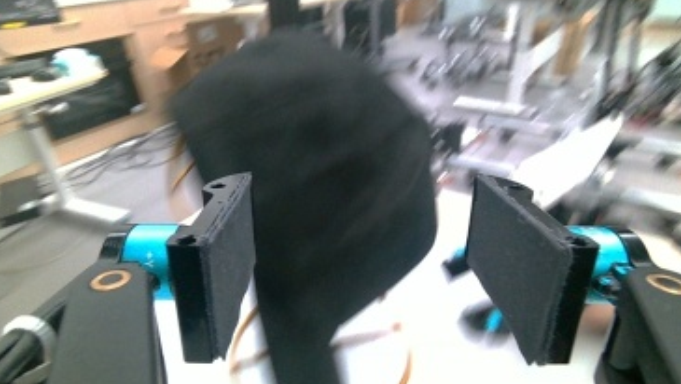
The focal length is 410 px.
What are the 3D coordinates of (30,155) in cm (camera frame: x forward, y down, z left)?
(156.9, -14.6, 124.0)

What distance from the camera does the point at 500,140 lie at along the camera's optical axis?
231.6 centimetres

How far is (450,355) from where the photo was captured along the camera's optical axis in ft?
1.13

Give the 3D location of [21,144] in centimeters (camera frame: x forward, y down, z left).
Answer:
(152.9, -18.6, 124.5)

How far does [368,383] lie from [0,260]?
180.6 cm

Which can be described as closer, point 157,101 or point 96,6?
point 96,6

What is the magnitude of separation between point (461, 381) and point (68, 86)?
1.65 metres

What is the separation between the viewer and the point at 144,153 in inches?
93.45

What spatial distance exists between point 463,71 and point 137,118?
2.53 m

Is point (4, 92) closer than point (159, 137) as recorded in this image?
Yes

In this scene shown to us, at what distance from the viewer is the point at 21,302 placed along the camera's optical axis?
4.289ft

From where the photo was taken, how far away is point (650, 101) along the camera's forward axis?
8.374 feet

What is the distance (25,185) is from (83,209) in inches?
18.18

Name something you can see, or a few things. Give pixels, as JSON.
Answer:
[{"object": "blurred cap", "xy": [323, 163]}]

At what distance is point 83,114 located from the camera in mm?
2221

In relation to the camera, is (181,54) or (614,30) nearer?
(614,30)

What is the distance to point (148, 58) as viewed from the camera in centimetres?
243.7

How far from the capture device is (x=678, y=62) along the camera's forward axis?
8.247 ft
